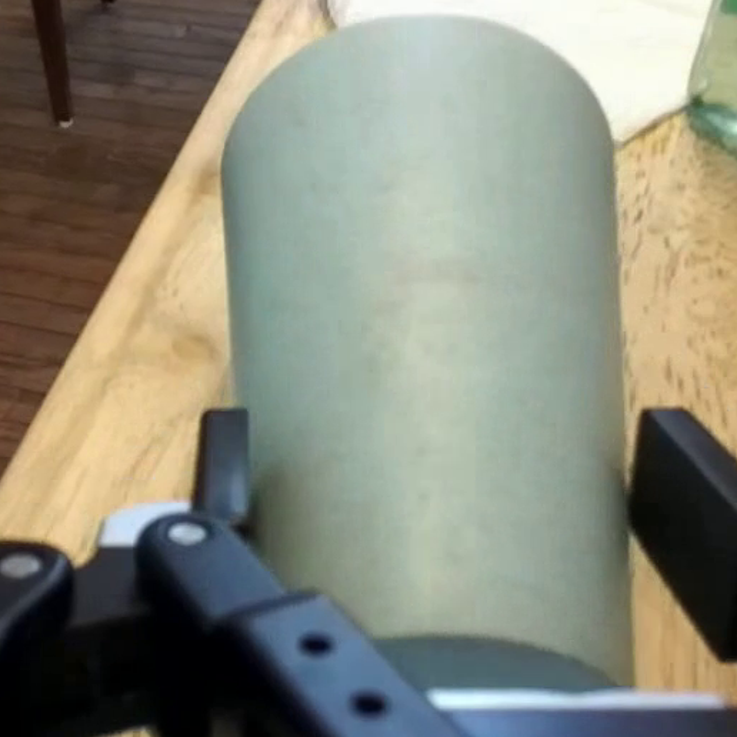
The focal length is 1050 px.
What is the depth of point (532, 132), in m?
0.163
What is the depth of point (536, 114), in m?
0.165
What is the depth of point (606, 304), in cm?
16.4
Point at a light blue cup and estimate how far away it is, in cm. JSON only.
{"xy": [430, 317], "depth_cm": 14.8}
